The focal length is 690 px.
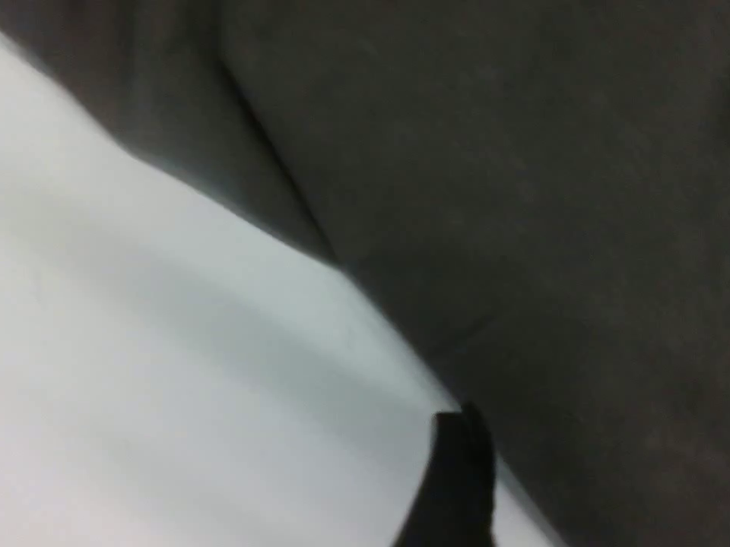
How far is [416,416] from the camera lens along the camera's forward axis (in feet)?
0.757

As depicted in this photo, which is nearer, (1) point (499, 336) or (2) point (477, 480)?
(2) point (477, 480)

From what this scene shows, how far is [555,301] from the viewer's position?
0.205 m

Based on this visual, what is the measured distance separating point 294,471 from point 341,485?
0.055 feet

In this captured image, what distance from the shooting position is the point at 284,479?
23.9 centimetres

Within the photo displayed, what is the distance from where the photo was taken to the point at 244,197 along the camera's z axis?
0.220 meters

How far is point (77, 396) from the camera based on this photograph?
24.2 cm

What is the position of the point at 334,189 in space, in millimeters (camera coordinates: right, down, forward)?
(-9, -26, 210)

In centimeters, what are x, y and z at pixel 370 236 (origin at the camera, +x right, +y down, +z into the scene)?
(0.2, -1.1, 21.1)

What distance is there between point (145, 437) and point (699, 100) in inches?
8.13

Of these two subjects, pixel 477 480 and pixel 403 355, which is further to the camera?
pixel 403 355

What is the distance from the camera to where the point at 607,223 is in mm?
201

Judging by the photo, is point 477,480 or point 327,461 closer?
point 477,480

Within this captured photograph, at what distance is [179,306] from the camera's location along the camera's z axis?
0.234 meters

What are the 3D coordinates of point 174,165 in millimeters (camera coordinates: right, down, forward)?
(-61, -35, 224)

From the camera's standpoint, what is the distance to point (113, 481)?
0.798 feet

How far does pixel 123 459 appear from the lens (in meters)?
0.242

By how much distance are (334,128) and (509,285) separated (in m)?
0.070

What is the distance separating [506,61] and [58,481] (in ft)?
0.678

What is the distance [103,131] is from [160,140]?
0.075ft

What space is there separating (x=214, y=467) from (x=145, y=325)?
2.16 inches
